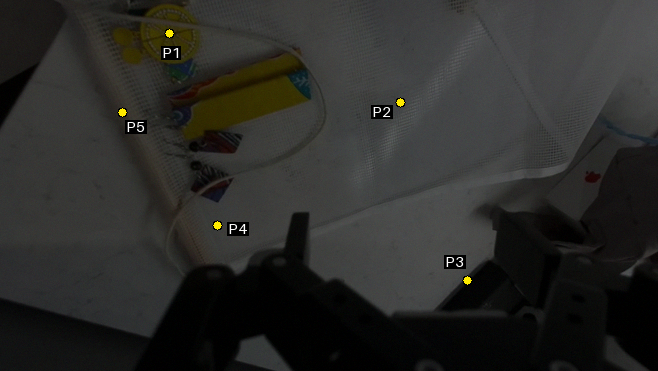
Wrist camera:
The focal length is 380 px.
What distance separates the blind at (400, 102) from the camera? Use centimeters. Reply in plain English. Estimated at 32.8 centimeters.
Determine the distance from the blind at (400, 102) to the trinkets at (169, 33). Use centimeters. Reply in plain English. It comes to 18.7 centimeters.
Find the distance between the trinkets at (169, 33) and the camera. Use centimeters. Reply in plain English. 24.0 centimeters, roughly.
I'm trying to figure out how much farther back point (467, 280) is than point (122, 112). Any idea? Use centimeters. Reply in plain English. Estimated 21.9 centimeters.
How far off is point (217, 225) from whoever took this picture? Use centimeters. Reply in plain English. It's roughly 32.8 centimeters from the lens.
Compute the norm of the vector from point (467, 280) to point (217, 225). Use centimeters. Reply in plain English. About 32.2 centimeters, straight-line.
